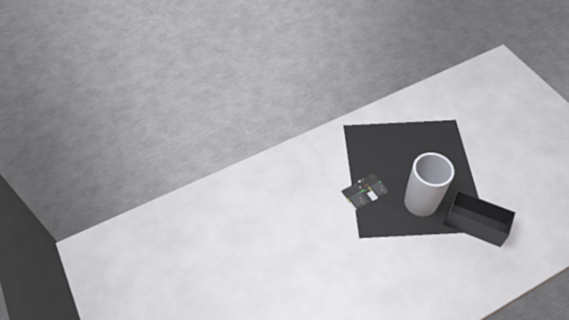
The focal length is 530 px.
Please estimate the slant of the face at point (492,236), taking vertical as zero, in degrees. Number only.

0

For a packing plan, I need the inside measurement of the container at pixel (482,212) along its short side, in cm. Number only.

5

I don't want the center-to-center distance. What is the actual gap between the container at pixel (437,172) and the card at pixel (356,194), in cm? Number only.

4

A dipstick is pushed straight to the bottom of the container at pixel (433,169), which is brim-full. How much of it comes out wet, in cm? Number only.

12

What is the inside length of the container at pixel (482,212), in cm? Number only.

11

